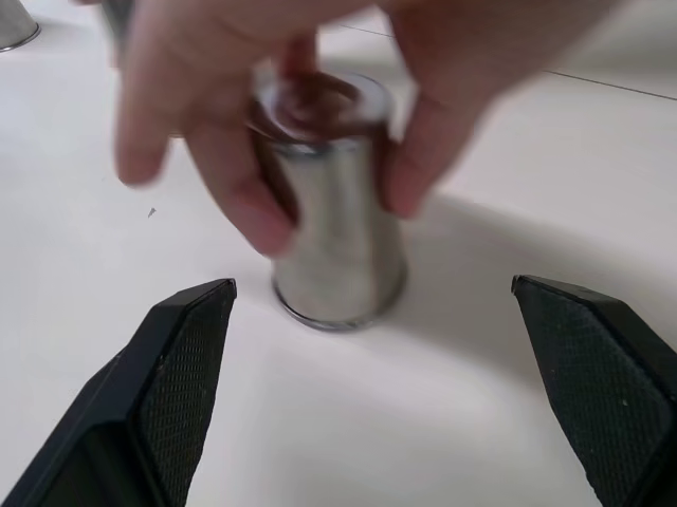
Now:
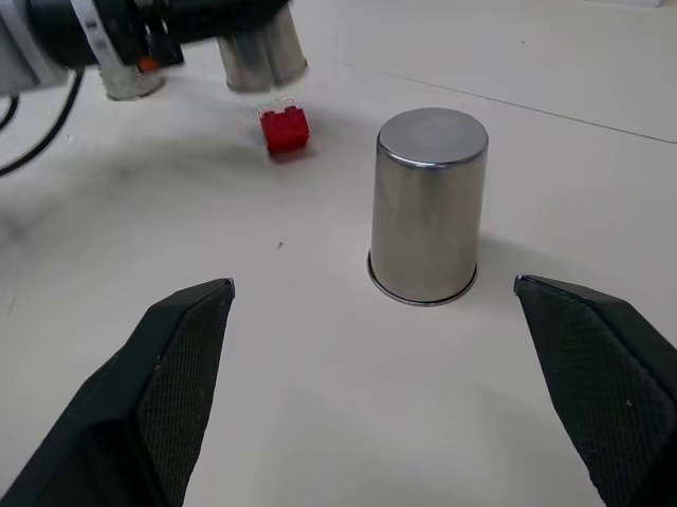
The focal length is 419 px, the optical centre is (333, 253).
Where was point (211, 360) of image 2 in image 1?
on the gripper
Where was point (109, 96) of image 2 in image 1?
out of view
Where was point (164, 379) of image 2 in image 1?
on the gripper
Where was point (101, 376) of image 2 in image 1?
on the gripper
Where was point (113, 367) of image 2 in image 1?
on the gripper
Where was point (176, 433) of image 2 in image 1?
on the gripper
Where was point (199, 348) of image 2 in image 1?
on the gripper
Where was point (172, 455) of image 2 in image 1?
on the gripper
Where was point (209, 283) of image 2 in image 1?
on the gripper
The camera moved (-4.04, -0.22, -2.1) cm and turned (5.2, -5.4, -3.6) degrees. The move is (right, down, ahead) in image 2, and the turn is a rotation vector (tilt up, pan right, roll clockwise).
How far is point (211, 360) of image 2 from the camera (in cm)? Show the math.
Match in image 1: it moves with the camera, so can't triangulate
Depth by eye ≈ 8.5 cm
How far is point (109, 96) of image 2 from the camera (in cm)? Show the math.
Match in image 1: out of view, so can't triangulate
Depth by eye ≈ 41.3 cm
